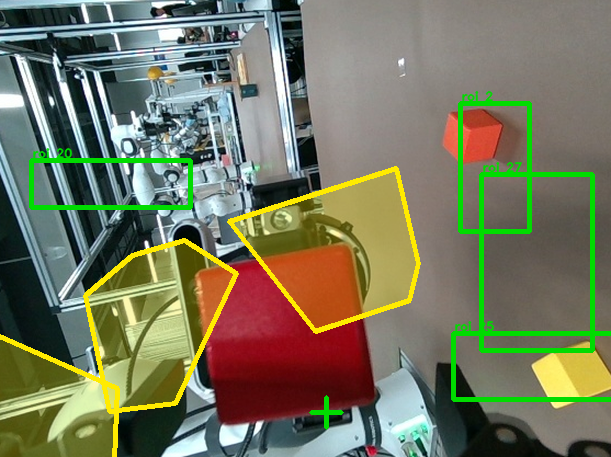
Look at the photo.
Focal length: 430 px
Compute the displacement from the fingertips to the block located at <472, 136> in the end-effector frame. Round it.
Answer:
7 inches to the right, 5 inches up, 14 inches forward
